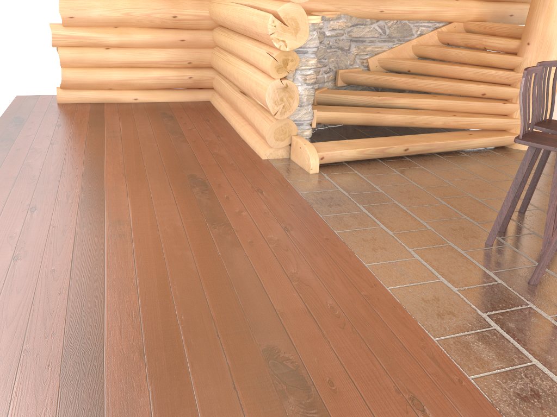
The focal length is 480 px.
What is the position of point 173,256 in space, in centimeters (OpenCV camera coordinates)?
(-74, 34, 337)

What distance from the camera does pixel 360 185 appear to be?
4.79 metres

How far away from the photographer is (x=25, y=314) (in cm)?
272

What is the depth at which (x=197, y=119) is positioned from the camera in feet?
22.5

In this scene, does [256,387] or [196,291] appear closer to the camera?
[256,387]

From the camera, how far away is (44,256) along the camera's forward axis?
3294 millimetres

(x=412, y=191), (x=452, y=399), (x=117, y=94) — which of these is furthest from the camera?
(x=117, y=94)

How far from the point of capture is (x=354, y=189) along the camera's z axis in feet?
15.4

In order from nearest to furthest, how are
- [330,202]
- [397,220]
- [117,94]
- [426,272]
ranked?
[426,272] < [397,220] < [330,202] < [117,94]

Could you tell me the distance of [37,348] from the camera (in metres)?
2.48

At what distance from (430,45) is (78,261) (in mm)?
5571

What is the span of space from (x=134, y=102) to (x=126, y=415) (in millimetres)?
6267

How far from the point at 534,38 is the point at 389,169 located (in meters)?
2.50

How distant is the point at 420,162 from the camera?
5.55 m

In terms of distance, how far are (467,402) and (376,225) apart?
73.5 inches

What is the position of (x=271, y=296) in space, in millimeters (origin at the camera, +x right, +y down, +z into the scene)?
(-46, 545, 2991)

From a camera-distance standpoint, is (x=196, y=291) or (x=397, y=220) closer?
(x=196, y=291)

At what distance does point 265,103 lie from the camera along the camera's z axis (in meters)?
5.10

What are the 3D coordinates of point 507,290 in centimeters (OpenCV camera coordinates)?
(151, 54, 317)

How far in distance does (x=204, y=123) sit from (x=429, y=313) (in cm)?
460

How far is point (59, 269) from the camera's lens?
3154 millimetres

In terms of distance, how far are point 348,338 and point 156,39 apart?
6151mm

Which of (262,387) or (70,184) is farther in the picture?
(70,184)
